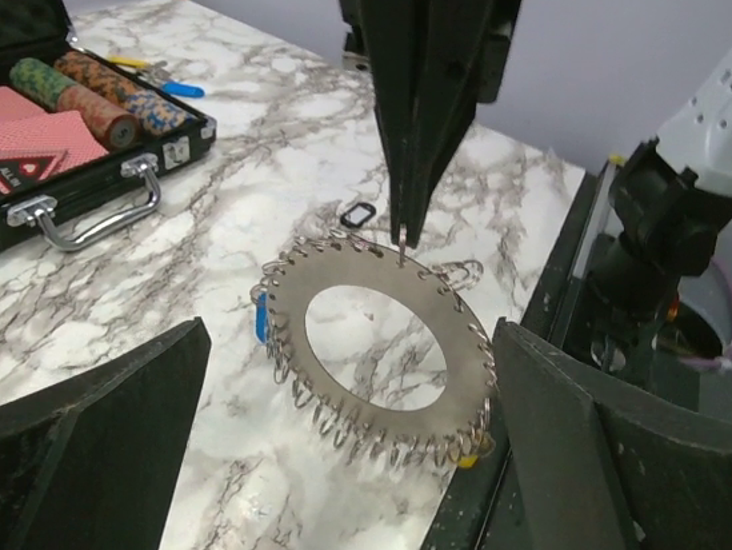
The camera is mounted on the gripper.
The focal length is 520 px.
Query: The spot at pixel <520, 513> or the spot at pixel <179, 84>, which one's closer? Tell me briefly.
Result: the spot at pixel <520, 513>
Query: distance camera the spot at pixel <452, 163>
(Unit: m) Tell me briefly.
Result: Maybe 0.626 metres.
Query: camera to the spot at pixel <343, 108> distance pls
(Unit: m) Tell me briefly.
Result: Around 0.670 metres.
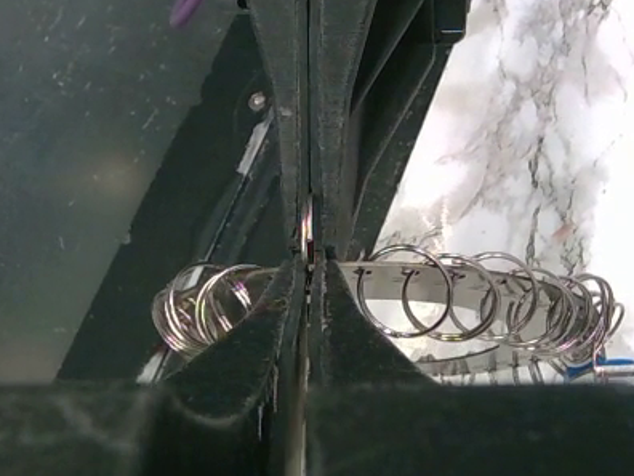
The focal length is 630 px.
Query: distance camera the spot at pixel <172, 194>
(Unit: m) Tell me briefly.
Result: Maybe 0.395 metres.
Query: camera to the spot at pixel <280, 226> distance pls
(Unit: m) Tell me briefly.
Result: Around 0.365 metres.
